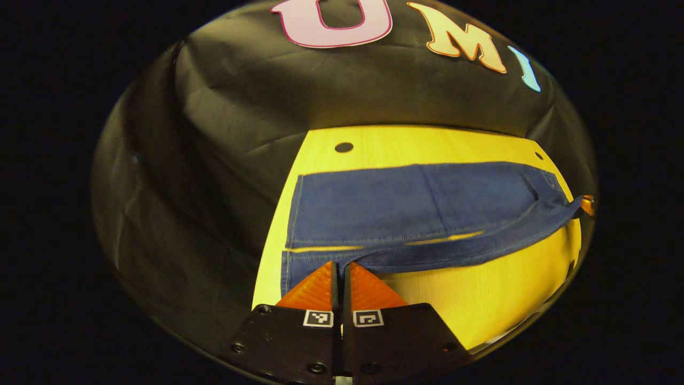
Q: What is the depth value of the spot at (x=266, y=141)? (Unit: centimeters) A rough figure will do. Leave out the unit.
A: 53
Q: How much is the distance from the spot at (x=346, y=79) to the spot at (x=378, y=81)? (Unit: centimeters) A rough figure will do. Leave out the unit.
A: 8
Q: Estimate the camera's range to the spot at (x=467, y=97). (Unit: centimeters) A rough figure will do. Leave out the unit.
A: 31
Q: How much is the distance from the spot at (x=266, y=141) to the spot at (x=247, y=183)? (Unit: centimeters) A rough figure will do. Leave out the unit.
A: 26
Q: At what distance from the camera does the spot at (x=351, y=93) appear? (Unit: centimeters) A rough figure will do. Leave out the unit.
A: 39
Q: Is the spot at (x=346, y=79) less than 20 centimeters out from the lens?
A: Nope.
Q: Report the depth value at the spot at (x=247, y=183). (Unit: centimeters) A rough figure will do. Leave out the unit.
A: 67
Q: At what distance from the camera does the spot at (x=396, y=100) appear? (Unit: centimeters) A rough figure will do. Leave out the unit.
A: 39
